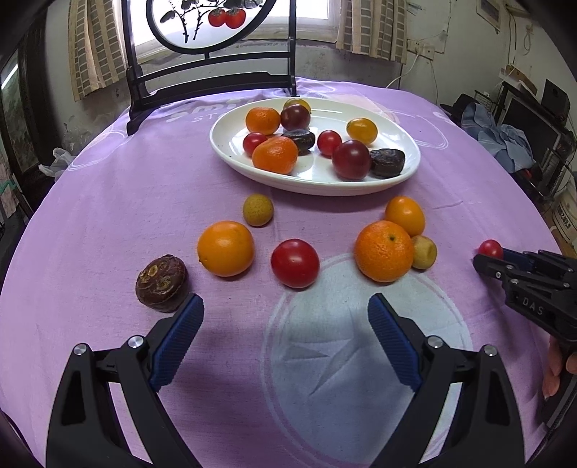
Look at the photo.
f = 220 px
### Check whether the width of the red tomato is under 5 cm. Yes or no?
yes

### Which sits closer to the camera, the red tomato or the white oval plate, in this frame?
the red tomato

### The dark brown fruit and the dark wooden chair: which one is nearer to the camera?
the dark brown fruit

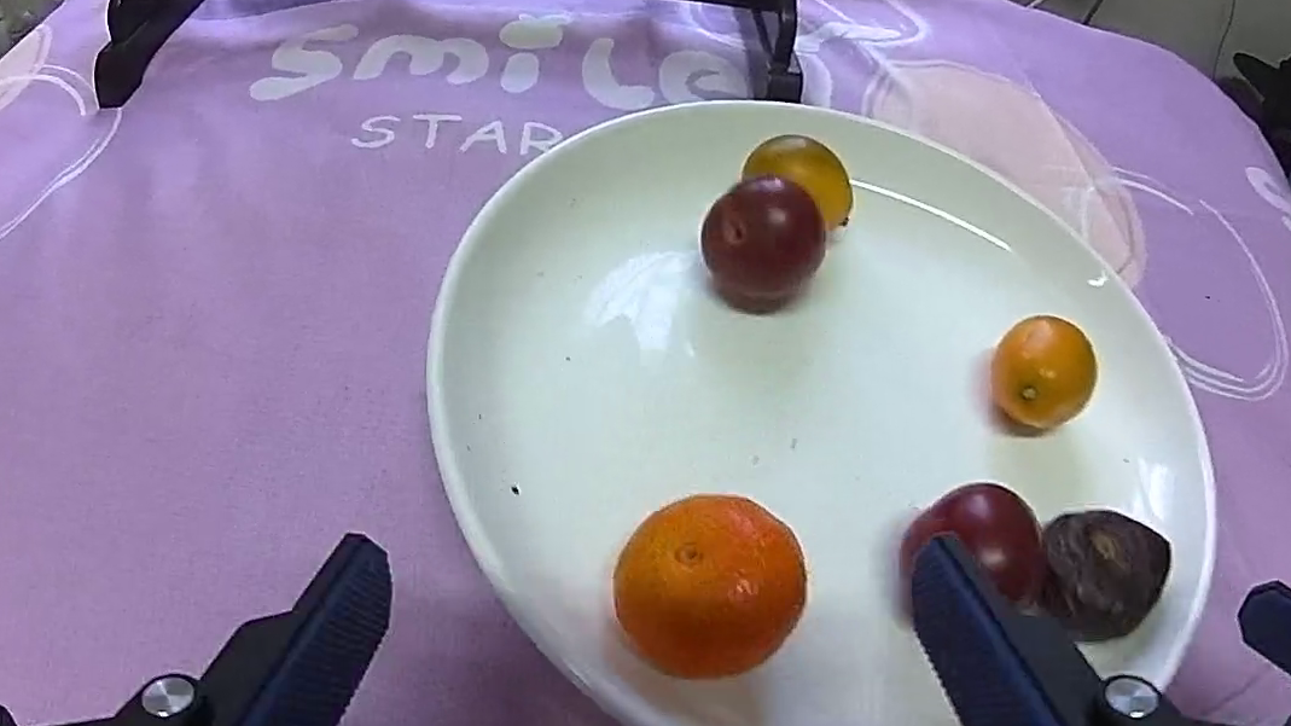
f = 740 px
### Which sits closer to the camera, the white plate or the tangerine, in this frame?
the tangerine

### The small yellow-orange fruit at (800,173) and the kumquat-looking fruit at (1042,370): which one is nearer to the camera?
the kumquat-looking fruit

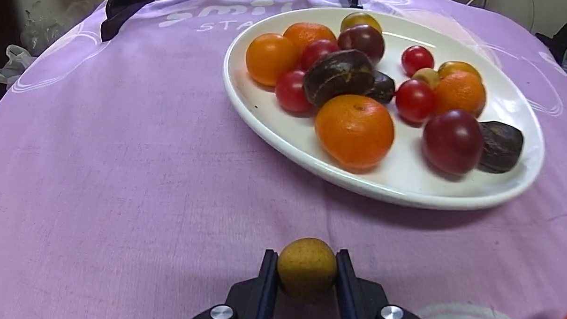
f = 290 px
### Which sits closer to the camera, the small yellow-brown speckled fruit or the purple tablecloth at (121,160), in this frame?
the small yellow-brown speckled fruit

